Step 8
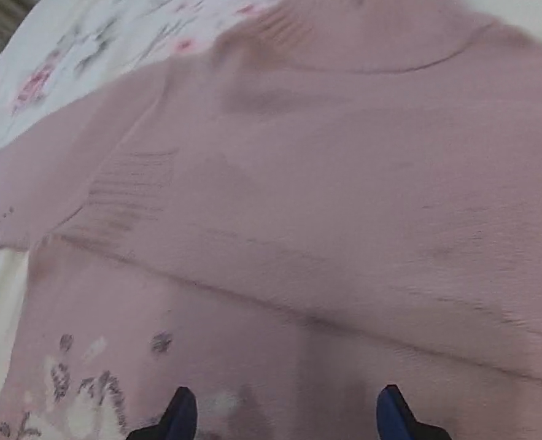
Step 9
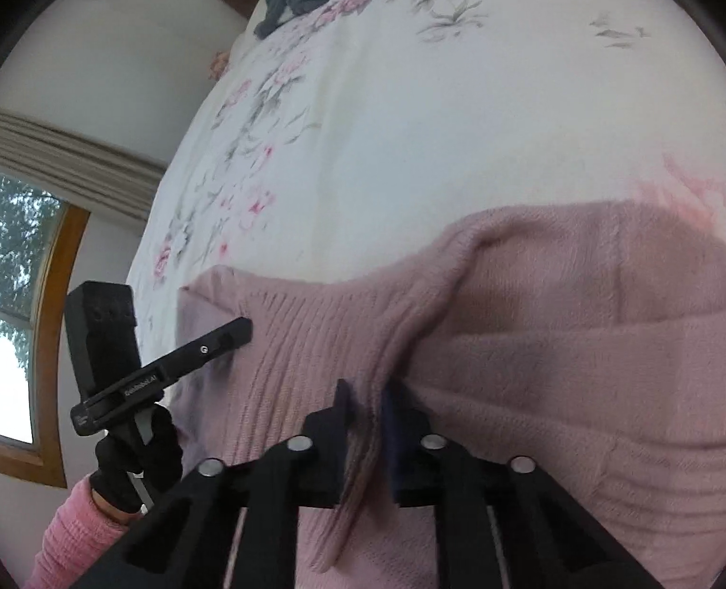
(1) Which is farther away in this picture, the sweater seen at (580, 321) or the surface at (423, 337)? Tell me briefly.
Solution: The farther one is the surface at (423, 337).
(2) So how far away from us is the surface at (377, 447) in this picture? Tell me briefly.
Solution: Looks like 0.111 m.
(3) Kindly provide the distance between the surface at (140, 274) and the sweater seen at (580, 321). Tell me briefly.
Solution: I get 0.864 m.
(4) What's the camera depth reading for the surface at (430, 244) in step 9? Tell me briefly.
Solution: About 0.134 m.
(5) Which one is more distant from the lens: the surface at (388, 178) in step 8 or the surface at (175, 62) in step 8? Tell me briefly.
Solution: The farther one is the surface at (175, 62) in step 8.
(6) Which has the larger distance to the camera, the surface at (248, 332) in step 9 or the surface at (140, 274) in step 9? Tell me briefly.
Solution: That would be the surface at (140, 274) in step 9.
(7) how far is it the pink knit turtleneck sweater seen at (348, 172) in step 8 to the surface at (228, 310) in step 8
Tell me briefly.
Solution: Estimated: 0.091 m.
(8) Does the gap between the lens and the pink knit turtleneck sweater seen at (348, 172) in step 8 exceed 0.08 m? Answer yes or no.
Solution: yes
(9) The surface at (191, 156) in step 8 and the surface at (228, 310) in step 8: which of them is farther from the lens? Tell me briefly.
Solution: The surface at (191, 156) in step 8 is deeper.
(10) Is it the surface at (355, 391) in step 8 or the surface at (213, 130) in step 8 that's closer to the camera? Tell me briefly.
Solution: The closer one is the surface at (355, 391) in step 8.
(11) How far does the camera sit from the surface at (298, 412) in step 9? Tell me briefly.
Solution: About 0.147 m from the camera.
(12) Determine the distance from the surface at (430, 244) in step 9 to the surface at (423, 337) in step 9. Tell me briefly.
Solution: Looks like 0.046 m.
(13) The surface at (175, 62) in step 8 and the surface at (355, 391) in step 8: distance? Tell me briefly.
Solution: ~0.286 m
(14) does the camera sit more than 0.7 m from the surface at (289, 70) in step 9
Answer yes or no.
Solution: no
